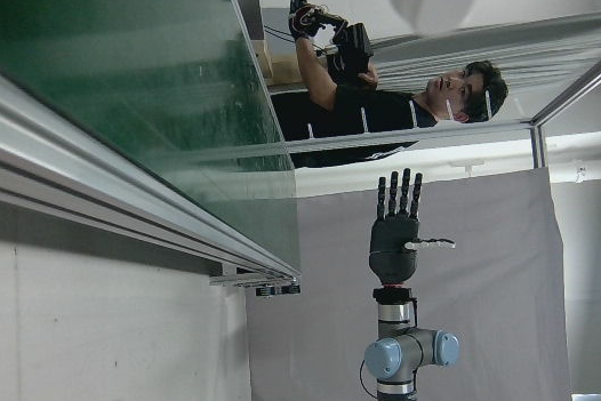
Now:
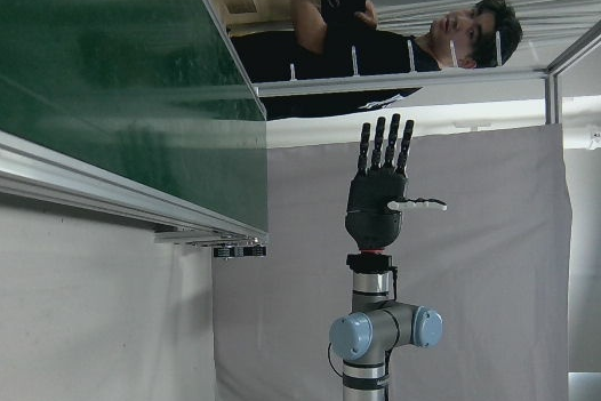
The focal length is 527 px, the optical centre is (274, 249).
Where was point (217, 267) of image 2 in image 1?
[252, 306]
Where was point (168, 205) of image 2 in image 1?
[264, 257]
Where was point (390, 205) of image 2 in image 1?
[406, 245]
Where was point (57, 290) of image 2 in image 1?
[158, 326]
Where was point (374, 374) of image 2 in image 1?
[404, 389]
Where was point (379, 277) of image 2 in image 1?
[401, 307]
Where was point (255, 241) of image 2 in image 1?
[293, 281]
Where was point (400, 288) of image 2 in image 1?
[419, 316]
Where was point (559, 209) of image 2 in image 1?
[551, 242]
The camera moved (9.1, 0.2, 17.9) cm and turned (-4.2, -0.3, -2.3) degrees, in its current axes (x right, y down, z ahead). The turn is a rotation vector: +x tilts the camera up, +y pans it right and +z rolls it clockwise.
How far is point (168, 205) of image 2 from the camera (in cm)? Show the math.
Match in image 1: (264, 257)
Lens distortion: small
With the camera's turn undone = (264, 257) rotated by (4.2, 0.3, 2.3) degrees = (267, 218)
Parallax in x = 267 − 168 = 99 px
Pixels from centre = 267 − 274 = -7 px
Depth = (focal length × move right − pixels from centre × move ahead) / parallax = (527 × 9.1 − (-7) × 17.9) / 99 = (4795.7 − (-125.3)) / 99 = 4921 / 99 = 49.7 cm
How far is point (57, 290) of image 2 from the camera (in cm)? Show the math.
Match in image 1: (158, 326)
Lens distortion: small
With the camera's turn undone = (158, 326) rotated by (4.2, 0.3, 2.3) degrees = (160, 282)
Parallax in x = 160 − 57 = 103 px
Pixels from centre = 160 − 274 = -114 px
Depth = (focal length × move right − pixels from centre × move ahead) / parallax = (527 × 9.1 − (-114) × 17.9) / 103 = (4795.7 − (-2040.6)) / 103 = 6836.3 / 103 = 66.4 cm
